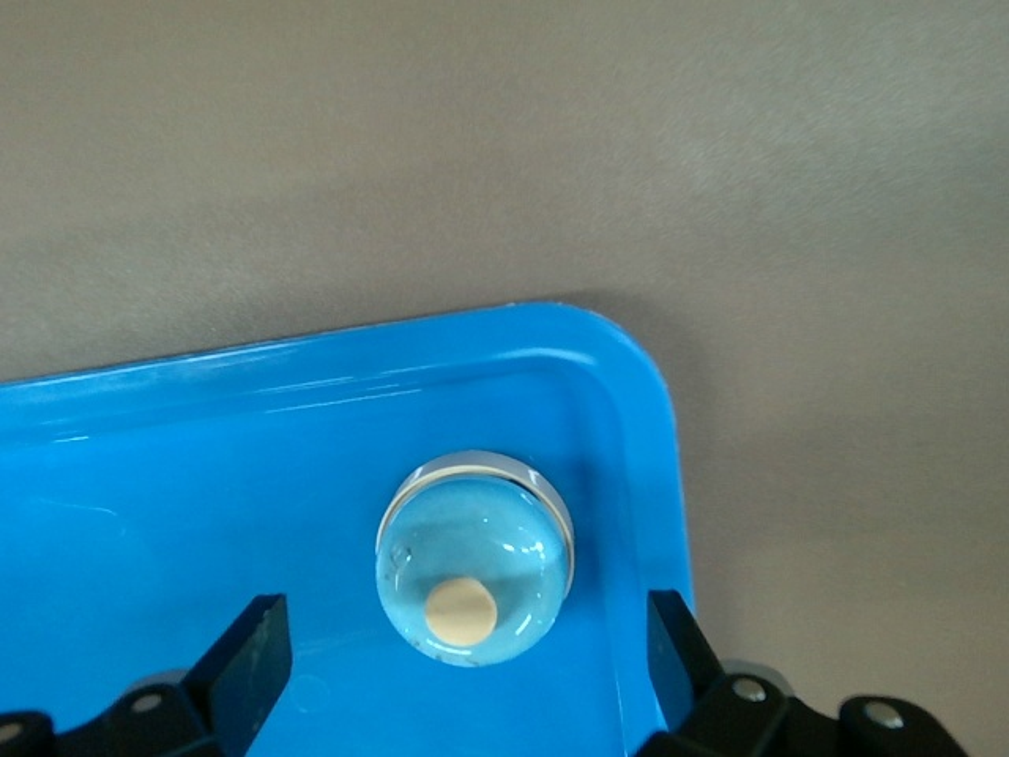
Any idea how wide the bell is? Tell me briefly. -> Edge to edge, the bell spans 2.3 inches.
Give me the depth of the bell. Tell me briefly. -> The range from the camera to the bell is 6.6 inches.
